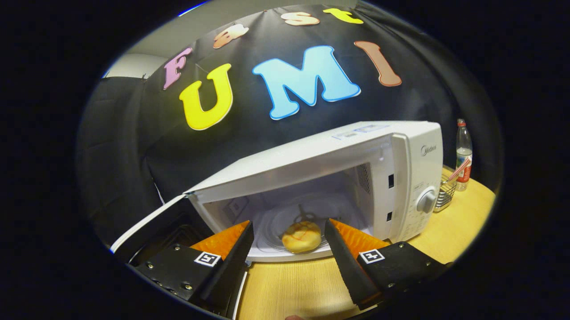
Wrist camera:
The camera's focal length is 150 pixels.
Along the camera's viewing axis, the open white microwave at pixel 401,178 is 14.1 cm out.
Along the camera's viewing axis, the bun at pixel 302,236 is 21.0 cm out.
The distance between the lens and the point at 325,112 is 46.7 cm.
The camera's distance to the point at 358,140 comes out to 14.5 cm.
The point at 338,198 sits 35.8 cm from the camera.
Straight-line distance, the open white microwave at pixel 401,178 to the bun at pixel 302,236: 17.7 cm.
The depth of the point at 396,204 is 16.4 cm.
The point at 178,114 has a depth from the camera of 52.1 cm.
